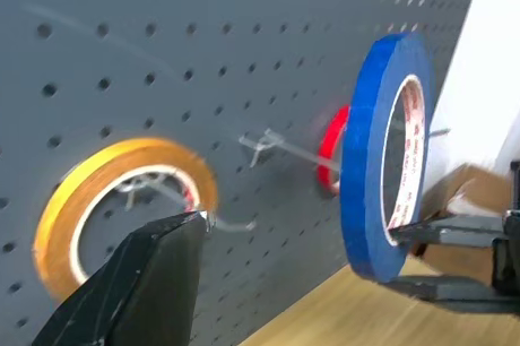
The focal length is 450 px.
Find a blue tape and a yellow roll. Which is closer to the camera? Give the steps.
Blue tape: at (397, 55), depth ≈ 17.8 cm
Yellow roll: at (131, 157), depth ≈ 21.8 cm
Comparison: 17.8 < 21.8
Closer: blue tape
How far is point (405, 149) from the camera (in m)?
0.254
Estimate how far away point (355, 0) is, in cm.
32.8
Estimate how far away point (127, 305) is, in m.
0.066
